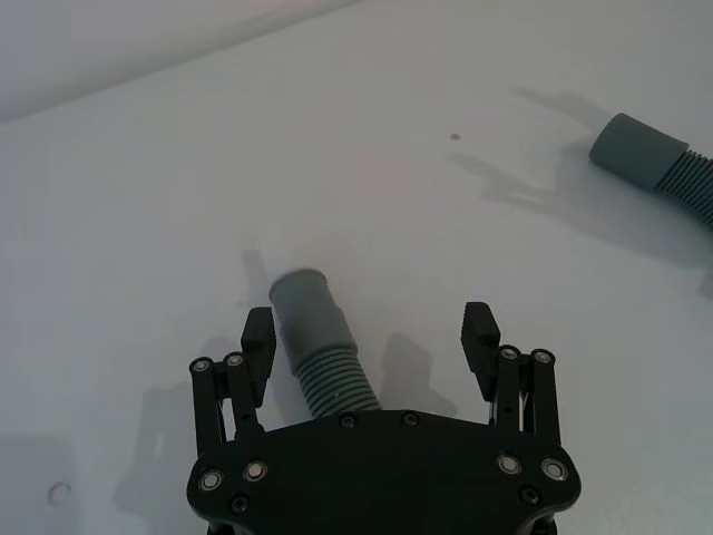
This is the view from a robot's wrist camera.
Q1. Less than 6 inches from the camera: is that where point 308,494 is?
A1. Yep

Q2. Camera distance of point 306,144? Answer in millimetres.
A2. 224 millimetres

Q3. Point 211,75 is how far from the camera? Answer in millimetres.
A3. 271 millimetres

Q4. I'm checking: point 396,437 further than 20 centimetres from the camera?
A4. Nope

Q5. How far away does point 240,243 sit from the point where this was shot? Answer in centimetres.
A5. 19.9 centimetres

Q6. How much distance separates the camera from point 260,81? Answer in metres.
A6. 0.258 metres

